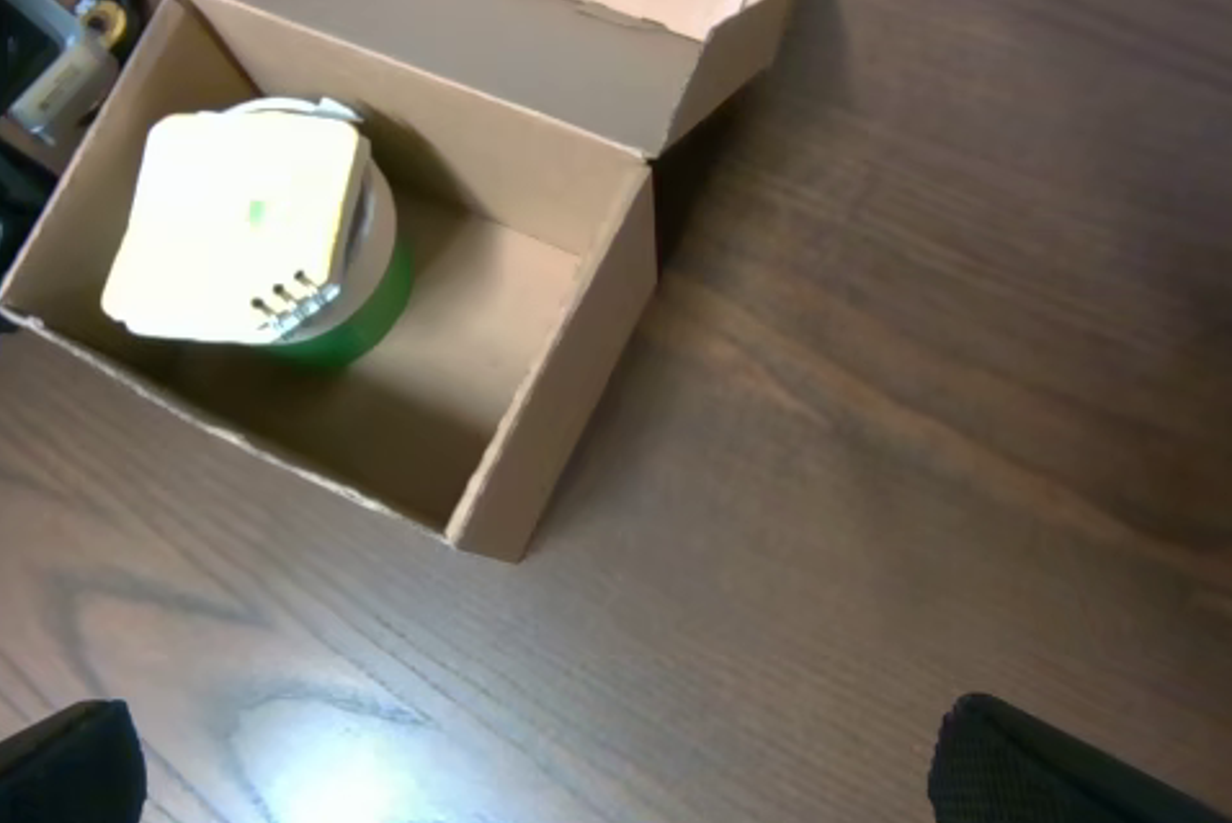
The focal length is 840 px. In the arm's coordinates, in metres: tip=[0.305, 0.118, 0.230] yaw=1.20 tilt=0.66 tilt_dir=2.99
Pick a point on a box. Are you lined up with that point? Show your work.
Box: at (524, 94)
Going straight down, the gripper lands at: (636, 675)
Gap right in the picture ≈ -0.027 m
Gap up in the picture ≈ 0.186 m
Picture right, in the arm's axes = (cos(yaw), sin(yaw)) = (cos(1.20), sin(1.20)) = (0.362, 0.932)
Picture up, in the arm's axes = (-sin(yaw), cos(yaw)) = (-0.932, 0.362)
Move = gap right · picture right + gap up · picture up = -0.027 · (0.362, 0.932) + 0.186 · (-0.932, 0.362) = (-0.183, 0.042) m
Target = tip + move = (0.305, 0.118) + (-0.183, 0.042) = (0.122, 0.160) m
Distance to move = √((-0.183)² + 0.042²) = 0.188 m
Lined up (within 0.02 m)? 0.188 ≥ 0.02, so no
